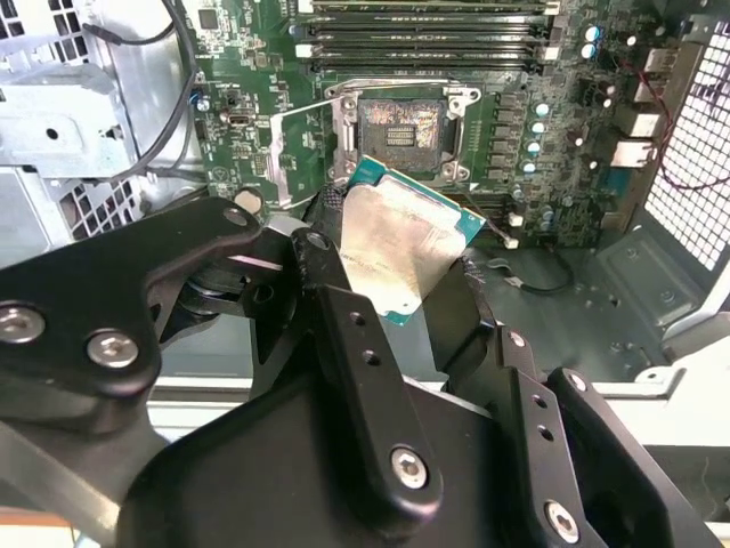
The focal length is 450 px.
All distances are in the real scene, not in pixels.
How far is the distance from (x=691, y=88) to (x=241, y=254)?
0.28 metres

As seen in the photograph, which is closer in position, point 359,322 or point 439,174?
point 359,322

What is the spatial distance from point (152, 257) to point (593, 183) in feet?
1.09

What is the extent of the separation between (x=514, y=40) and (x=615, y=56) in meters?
0.06

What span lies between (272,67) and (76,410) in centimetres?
28.0

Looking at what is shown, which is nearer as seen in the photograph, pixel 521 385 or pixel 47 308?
pixel 47 308

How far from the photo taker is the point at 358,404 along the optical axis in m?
0.07

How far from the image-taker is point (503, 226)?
13.64 inches

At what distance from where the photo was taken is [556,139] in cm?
31.3

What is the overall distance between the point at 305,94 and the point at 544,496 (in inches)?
11.20

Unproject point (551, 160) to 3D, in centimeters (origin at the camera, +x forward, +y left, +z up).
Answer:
(32.2, -13.5, 8.0)

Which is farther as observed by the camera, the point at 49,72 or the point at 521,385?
the point at 49,72

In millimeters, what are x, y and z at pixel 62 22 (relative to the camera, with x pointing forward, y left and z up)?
(268, 180, 149)

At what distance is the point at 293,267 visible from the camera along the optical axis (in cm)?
10.6

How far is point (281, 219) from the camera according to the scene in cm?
12.5

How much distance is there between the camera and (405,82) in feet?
0.96

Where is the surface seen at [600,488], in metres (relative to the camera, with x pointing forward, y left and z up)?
(0.092, -0.049, -0.045)

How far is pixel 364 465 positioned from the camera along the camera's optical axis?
6.0 cm

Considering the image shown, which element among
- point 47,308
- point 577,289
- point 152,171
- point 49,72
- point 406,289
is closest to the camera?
point 47,308

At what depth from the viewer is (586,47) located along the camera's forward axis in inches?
10.67

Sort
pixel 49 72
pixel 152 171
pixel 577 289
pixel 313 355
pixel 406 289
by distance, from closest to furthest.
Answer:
pixel 313 355 < pixel 406 289 < pixel 49 72 < pixel 577 289 < pixel 152 171

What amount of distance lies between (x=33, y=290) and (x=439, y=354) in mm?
103

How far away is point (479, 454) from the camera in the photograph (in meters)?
0.08
